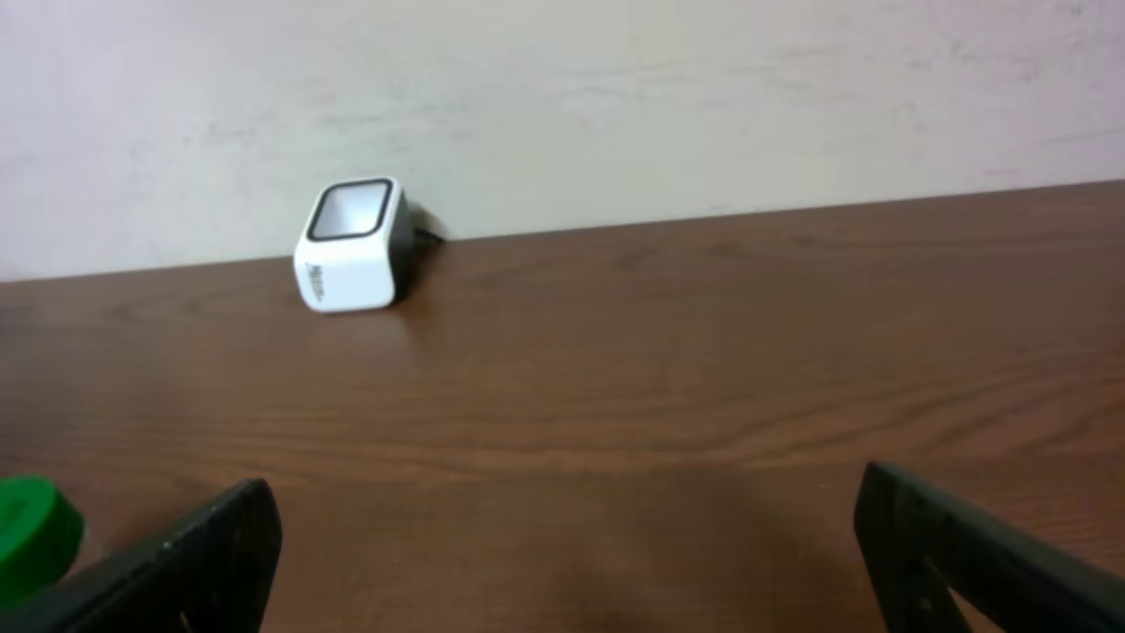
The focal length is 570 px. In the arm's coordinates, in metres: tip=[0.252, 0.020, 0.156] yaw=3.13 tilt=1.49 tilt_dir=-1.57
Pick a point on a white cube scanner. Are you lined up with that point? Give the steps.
White cube scanner: at (354, 255)
Spot straight below the gripper: below the picture
Gap right in the picture ≈ -0.186 m
Gap up in the picture ≈ 0.370 m
Picture right, in the arm's axes = (cos(yaw), sin(yaw)) = (cos(3.13), sin(3.13)) = (-1.000, 0.012)
Picture up, in the arm's axes = (-sin(yaw), cos(yaw)) = (-0.012, -1.000)
Move = gap right · picture right + gap up · picture up = -0.186 · (-1.000, 0.012) + 0.370 · (-0.012, -1.000) = (0.182, -0.372) m
Target = tip + move = (0.252, 0.020) + (0.182, -0.372) = (0.434, -0.352) m
Distance to move = √(0.182² + (-0.372)²) = 0.414 m
Lined up (within 0.02 m)? 0.414 ≥ 0.02, so no
